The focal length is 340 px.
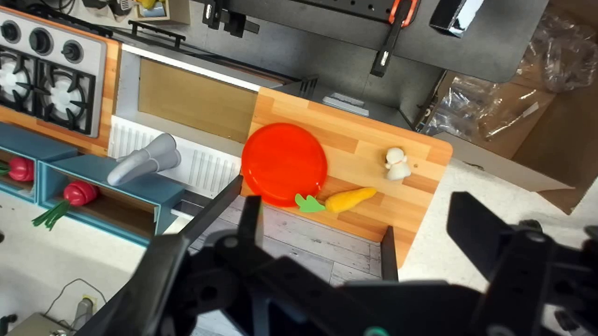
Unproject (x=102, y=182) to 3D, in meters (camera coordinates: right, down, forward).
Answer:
(-0.392, 0.030, 0.686)

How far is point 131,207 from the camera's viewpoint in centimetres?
77.4

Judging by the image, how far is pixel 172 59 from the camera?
0.721m

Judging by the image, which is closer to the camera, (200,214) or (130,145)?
(200,214)

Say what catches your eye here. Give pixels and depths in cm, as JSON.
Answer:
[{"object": "yellow carrot", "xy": [351, 199], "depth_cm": 69.3}, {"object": "faucet", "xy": [144, 160], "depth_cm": 65.6}, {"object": "red plate", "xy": [284, 163], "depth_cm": 72.1}, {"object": "wooden counter", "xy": [365, 139], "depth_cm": 67.8}, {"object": "sink ledge", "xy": [208, 175], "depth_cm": 77.2}]

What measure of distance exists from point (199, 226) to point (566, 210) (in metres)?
0.918

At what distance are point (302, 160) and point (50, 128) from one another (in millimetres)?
624

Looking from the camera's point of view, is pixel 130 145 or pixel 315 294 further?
pixel 130 145

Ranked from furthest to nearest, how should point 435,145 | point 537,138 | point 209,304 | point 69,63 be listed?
point 537,138
point 69,63
point 435,145
point 209,304

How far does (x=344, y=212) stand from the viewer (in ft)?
2.390

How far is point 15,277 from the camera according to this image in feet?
5.591

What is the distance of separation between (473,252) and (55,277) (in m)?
2.005

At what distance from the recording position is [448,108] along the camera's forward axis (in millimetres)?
1105

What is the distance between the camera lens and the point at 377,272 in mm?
610

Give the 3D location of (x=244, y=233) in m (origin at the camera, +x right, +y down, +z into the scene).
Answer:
(-0.019, 0.023, 0.122)

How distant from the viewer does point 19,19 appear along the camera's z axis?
74.4 centimetres

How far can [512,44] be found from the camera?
534mm

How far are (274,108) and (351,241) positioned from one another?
312 millimetres
